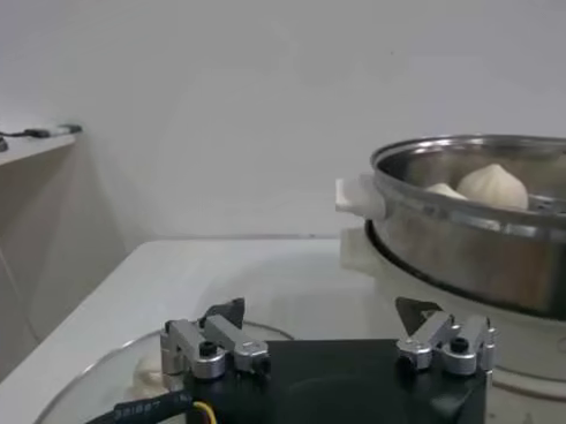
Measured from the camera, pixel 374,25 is 585 millimeters away.
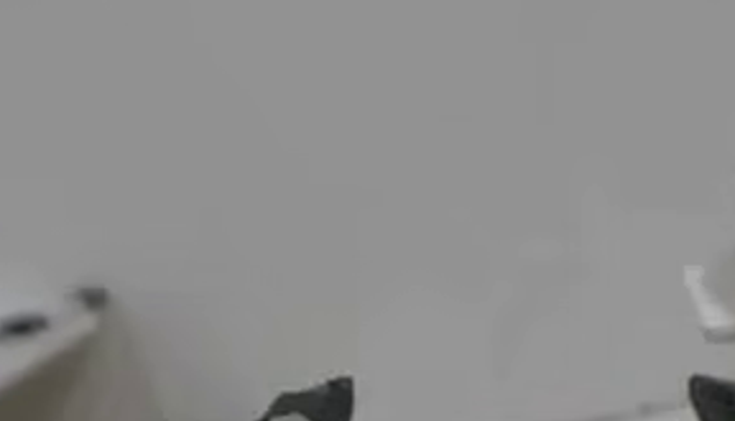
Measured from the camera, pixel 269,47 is 667 millimeters away.
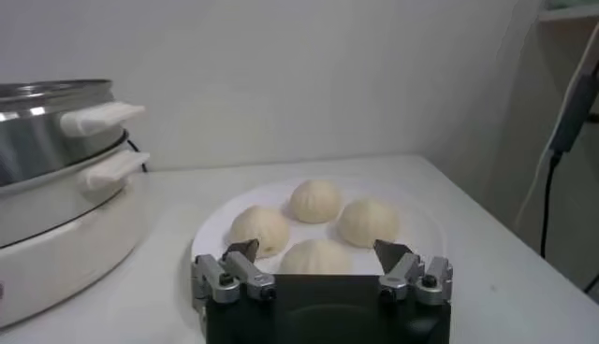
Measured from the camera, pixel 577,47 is 607 millimeters away.
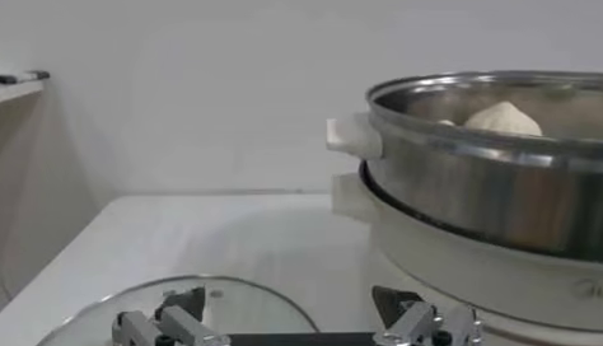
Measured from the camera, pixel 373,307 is 443 millimeters away.
